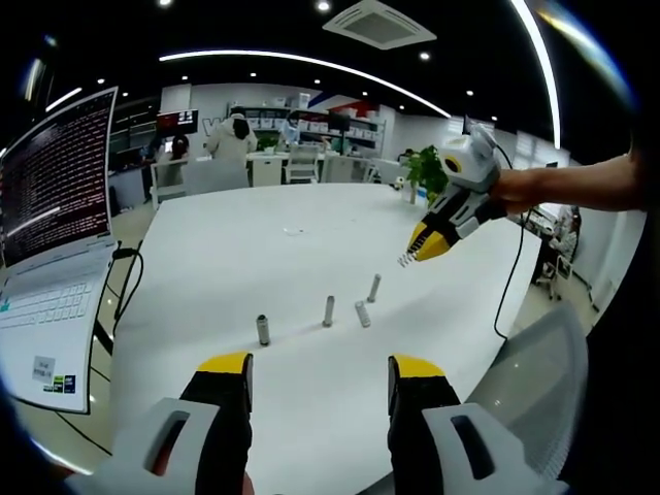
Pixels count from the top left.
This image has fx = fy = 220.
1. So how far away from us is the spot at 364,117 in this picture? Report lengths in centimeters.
587 cm
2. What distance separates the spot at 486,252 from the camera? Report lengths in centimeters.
69 cm
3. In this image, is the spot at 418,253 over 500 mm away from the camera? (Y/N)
N
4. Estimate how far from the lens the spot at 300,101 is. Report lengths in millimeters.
4689 mm
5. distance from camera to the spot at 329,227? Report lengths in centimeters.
69 cm
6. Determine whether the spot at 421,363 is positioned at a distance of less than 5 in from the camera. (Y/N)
Y
